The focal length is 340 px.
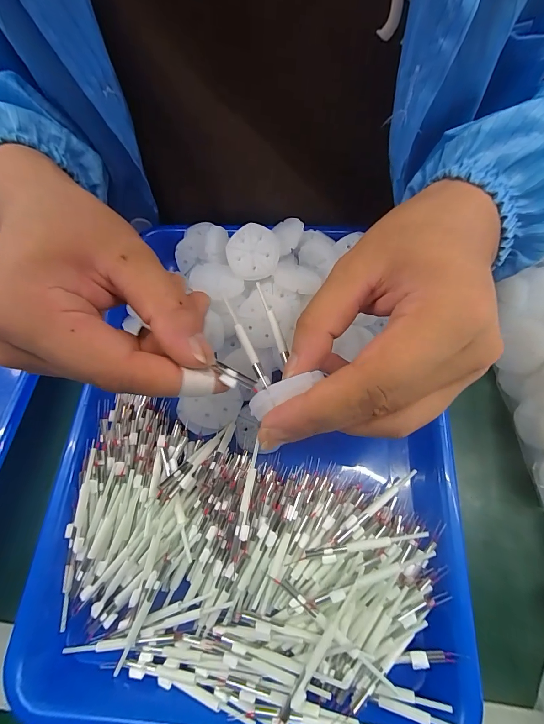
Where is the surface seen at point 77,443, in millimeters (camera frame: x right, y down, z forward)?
(-128, 55, 226)

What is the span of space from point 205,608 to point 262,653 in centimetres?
4.0

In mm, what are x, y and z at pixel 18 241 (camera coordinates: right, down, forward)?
(-96, -46, 134)

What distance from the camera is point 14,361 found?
0.475ft

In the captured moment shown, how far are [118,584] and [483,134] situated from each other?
1.044ft

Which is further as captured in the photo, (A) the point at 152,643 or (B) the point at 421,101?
(A) the point at 152,643

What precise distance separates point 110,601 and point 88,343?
16.5 cm

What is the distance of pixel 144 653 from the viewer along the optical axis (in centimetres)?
19.1

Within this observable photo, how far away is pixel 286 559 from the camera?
0.19 m

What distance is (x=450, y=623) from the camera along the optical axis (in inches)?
6.71

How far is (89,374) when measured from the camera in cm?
13.4

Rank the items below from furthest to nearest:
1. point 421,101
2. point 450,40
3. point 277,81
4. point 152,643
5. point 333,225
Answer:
point 333,225 > point 277,81 > point 152,643 > point 421,101 > point 450,40

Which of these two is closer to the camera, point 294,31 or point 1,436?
point 294,31

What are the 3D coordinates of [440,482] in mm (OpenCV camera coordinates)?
(102, 73, 199)

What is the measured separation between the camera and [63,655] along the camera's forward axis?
0.646 feet

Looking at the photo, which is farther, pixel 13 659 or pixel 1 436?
pixel 1 436

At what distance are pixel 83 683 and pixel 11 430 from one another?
0.16 m

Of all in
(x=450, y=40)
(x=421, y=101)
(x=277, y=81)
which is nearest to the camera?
(x=450, y=40)

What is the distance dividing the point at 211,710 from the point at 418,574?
12.7 centimetres

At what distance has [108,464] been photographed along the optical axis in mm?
217

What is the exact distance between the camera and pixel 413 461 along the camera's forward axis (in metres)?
0.22

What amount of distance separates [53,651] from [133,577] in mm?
58

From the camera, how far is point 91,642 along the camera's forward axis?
7.80 inches
